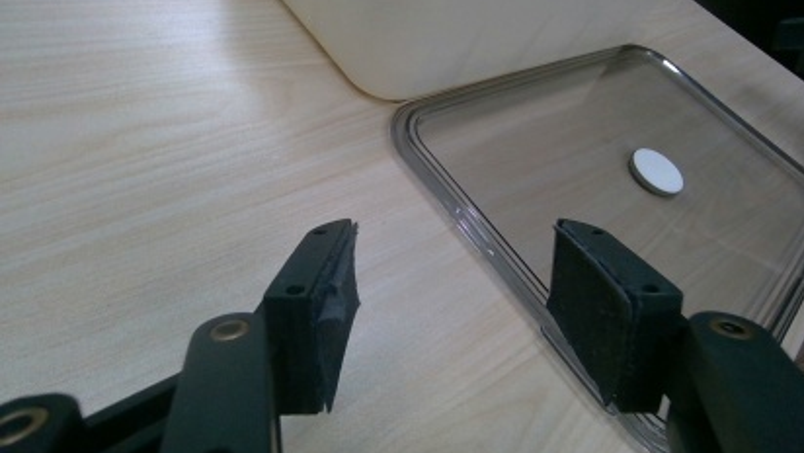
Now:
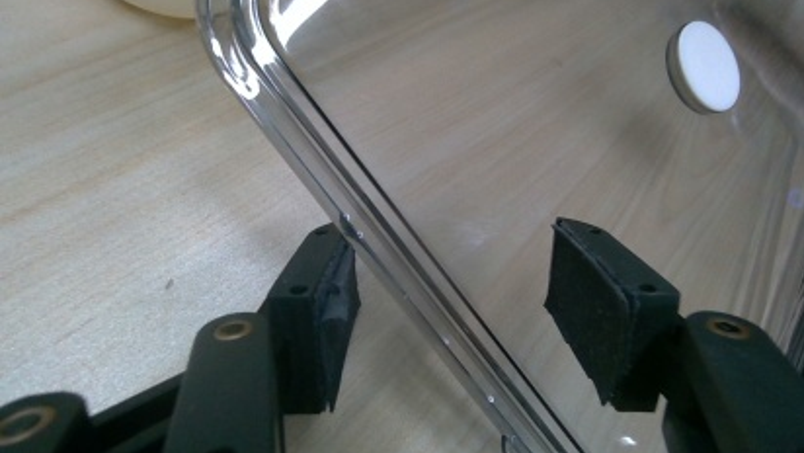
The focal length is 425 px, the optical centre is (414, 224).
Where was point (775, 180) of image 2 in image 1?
[792, 239]
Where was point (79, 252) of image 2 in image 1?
[343, 202]
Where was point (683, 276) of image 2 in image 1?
[702, 285]
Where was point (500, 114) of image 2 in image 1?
[565, 166]
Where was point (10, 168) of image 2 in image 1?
[315, 161]
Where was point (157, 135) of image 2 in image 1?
[375, 154]
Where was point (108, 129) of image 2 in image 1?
[354, 149]
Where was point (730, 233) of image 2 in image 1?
[746, 266]
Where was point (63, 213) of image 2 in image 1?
[336, 183]
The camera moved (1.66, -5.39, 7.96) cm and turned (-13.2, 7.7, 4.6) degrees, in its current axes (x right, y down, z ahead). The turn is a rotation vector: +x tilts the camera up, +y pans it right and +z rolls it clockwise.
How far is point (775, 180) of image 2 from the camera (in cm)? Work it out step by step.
In image 1: (792, 239)
Lens distortion: small
Without the rotation = (792, 239) rotated by (13.2, -7.7, -4.6) degrees = (704, 117)
Shift in x = 704 - 775 = -71 px
Pixels from centre = 704 - 414 = 290 px
Depth = (focal length * move right - pixels from centre * move ahead) / shift = (425 * 1.66 - 290 * 7.96) / (-71) = (705.5 - 2308.4) / (-71) = -1602.9 / (-71) = 22.6 cm
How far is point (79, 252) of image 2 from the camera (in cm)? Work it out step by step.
In image 1: (343, 202)
Lens distortion: small
Without the rotation = (343, 202) rotated by (13.2, -7.7, -4.6) degrees = (273, 107)
Shift in x = 273 - 79 = 194 px
Pixels from centre = 273 - 414 = -141 px
Depth = (focal length * move right - pixels from centre * move ahead) / shift = (425 * 1.66 - (-141) * 7.96) / 194 = (705.5 - (-1122.36)) / 194 = 1827.86 / 194 = 9.4 cm
